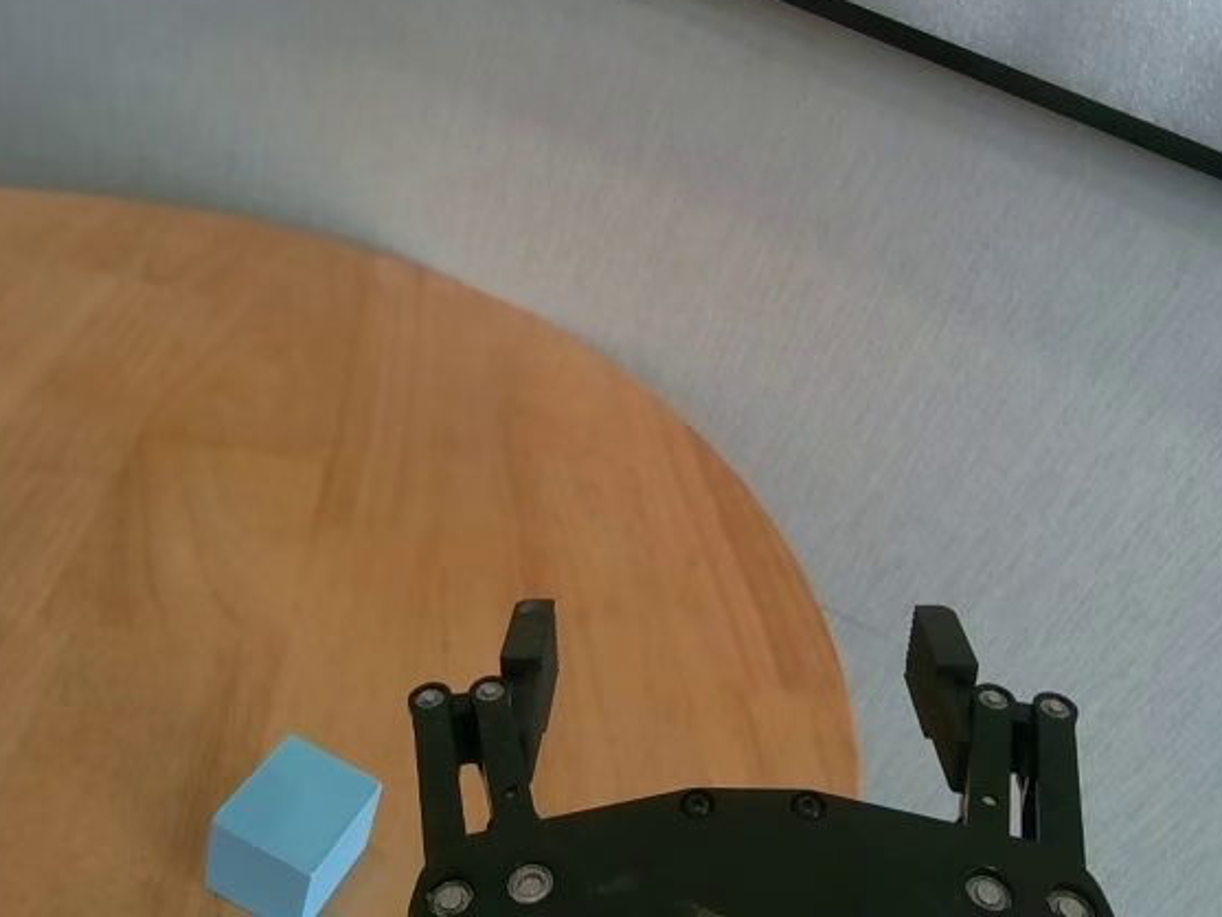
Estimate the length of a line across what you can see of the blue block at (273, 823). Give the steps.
Actual size ≈ 3.9 cm
Edge pixels: (229, 799), (352, 867)
Size in pixels = √((352 − 229)² + (867 − 799)²) = 141 px
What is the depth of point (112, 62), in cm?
60.3
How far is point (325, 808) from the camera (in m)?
0.227
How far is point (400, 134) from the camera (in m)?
0.565
